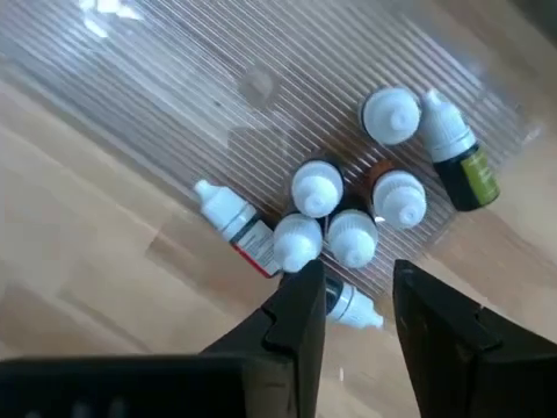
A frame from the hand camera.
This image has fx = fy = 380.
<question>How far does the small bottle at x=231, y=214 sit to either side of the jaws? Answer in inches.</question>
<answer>1.9 left</answer>
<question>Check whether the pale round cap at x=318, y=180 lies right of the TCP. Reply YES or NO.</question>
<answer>NO</answer>
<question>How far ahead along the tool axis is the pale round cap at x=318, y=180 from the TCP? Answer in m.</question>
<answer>0.023</answer>
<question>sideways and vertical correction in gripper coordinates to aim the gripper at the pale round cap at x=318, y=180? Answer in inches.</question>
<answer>0.5 left / 0.9 up</answer>
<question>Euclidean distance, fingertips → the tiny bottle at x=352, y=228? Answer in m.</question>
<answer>0.027</answer>
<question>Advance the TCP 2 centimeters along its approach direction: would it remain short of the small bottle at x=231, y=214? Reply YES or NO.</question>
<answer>YES</answer>
